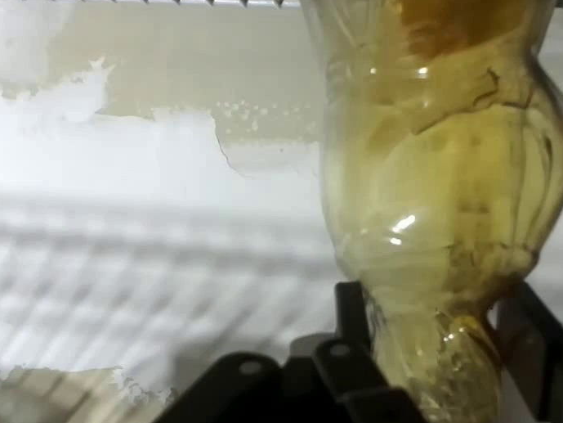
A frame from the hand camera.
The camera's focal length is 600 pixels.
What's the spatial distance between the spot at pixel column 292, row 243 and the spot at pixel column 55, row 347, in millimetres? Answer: 200 millimetres
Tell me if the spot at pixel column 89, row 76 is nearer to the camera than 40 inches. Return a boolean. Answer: true
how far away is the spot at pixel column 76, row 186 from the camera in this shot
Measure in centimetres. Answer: 47.7 centimetres
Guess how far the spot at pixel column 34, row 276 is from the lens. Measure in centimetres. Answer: 47.8 centimetres
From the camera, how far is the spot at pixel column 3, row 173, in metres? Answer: 0.493 metres
